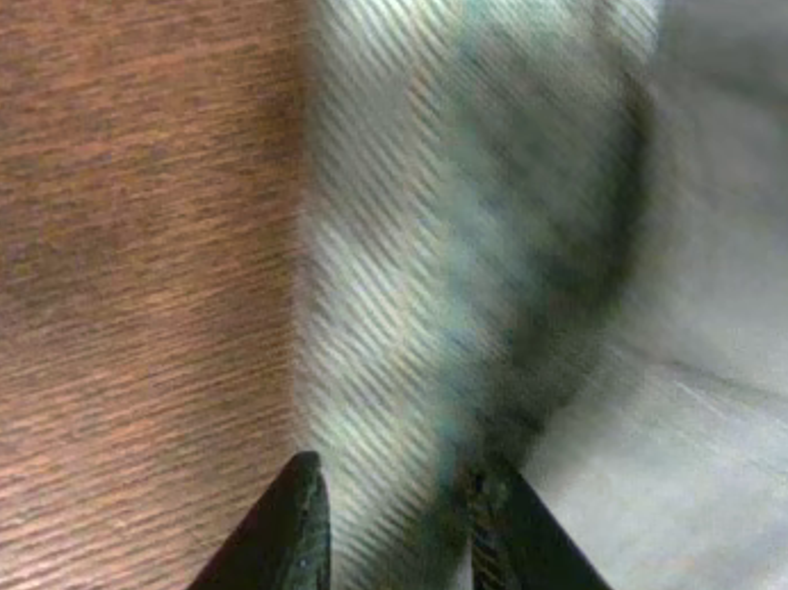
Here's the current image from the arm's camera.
Estimate how much forward motion is left before the fingertips come level with the grey cloth located at (718, 224). Use cm. A rough figure will do. 6cm
how far should the hand go to the side and up or down to be in front of the grey cloth located at (718, 224)
Use cm. A rough figure will do. 6cm right and 1cm up
